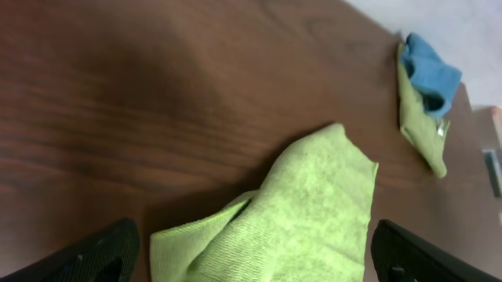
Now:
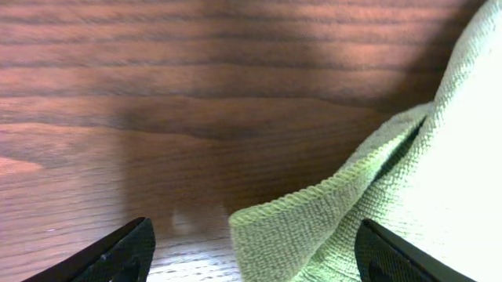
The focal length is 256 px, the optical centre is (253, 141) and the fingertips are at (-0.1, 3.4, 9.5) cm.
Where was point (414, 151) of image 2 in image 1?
[248, 210]
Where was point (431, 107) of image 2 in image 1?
[257, 191]
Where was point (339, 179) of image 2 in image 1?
[212, 218]
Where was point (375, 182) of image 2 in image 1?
[229, 222]
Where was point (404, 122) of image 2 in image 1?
[245, 196]
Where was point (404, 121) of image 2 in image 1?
[245, 196]
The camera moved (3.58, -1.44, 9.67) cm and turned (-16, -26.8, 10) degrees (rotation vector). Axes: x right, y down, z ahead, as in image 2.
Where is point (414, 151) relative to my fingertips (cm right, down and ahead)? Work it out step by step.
Same point in image 1: (248, 210)
Lens distortion: small
With the camera's turn undone = (248, 210) rotated by (16, 26.8, -10) degrees = (381, 128)
Disparity in x = 381 - 414 = -33 px
Pixels from centre = 381 - 253 = 128 px
Depth = (focal length * move right - pixels from centre * move ahead) / disparity = (256 * 3.58 - 128 * 9.67) / (-33) = (916.48 - 1237.76) / (-33) = -321.28 / (-33) = 9.7 cm
Right of the camera = (x - centre x) * depth / focal length = (414 - 253) * 9.7 / 256 = 6.1 cm
Down from the camera = (y - centre y) * depth / focal length = (151 - 141) * 9.7 / 256 = 0.4 cm
From the fingertips = (right, down, depth) - fingertips = (6.1, 0.4, 9.7) - (-0.1, 3.4, 9.5) = (6.2, -3.0, 0.2) cm
Is that point where the fingertips would close? no
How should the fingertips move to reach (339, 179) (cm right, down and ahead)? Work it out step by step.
Same point in image 1: (212, 218)
Lens distortion: small
With the camera's turn undone = (212, 218) rotated by (16, 26.8, -10) degrees = (342, 140)
Disparity in y = 140 - 179 = -39 px
Pixels from centre = 140 - 141 = -1 px
Depth = (focal length * move down - pixels from centre * move ahead) / disparity = (256 * (-1.44) - (-1) * 9.67) / (-39) = (-368.64 - (-9.67)) / (-39) = -358.97 / (-39) = 9.2 cm
Right of the camera = (x - centre x) * depth / focal length = (339 - 253) * 9.2 / 256 = 3.1 cm
Down from the camera = (y - centre y) * depth / focal length = (179 - 141) * 9.2 / 256 = 1.4 cm
From the fingertips = (right, down, depth) - fingertips = (3.1, 1.4, 9.2) - (-0.1, 3.4, 9.5) = (3.2, -2.0, -0.3) cm
Is that point where the fingertips would close? no
